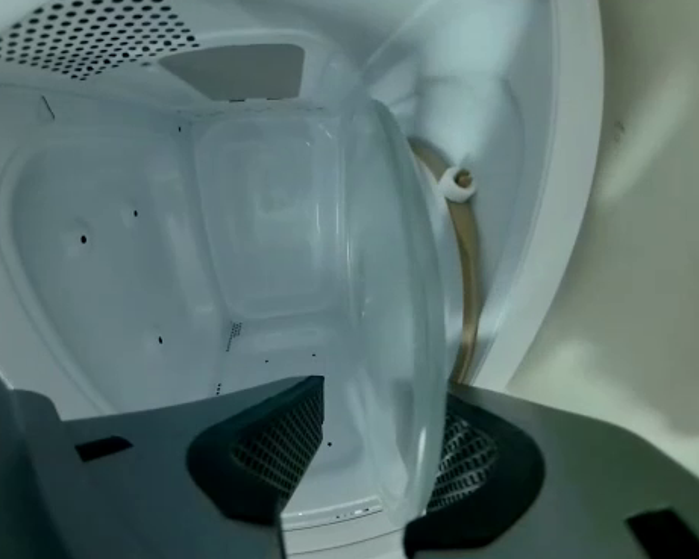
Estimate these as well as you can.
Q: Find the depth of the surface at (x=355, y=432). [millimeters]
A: Roughly 206 millimeters.
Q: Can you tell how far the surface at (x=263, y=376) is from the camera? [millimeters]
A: 274 millimeters from the camera.
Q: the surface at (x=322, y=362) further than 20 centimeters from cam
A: yes
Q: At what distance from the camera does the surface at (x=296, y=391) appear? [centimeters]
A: I'd estimate 8.5 centimeters.
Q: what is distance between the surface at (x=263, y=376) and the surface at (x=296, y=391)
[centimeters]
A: ~22.3 centimeters
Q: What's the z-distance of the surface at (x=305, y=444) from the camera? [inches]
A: Around 3.5 inches.
